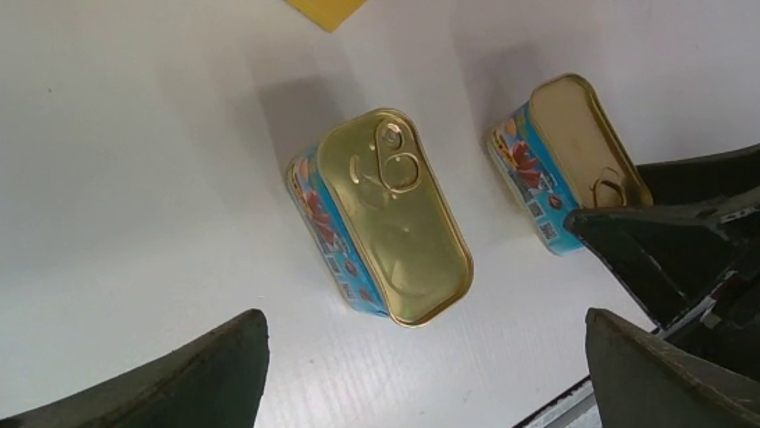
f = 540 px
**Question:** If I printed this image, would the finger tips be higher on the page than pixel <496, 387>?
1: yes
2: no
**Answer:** 1

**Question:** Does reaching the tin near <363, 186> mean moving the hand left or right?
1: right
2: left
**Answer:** 2

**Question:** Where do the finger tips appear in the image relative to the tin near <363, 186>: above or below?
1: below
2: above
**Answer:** 1

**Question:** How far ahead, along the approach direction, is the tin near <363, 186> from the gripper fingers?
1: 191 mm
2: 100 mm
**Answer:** 2

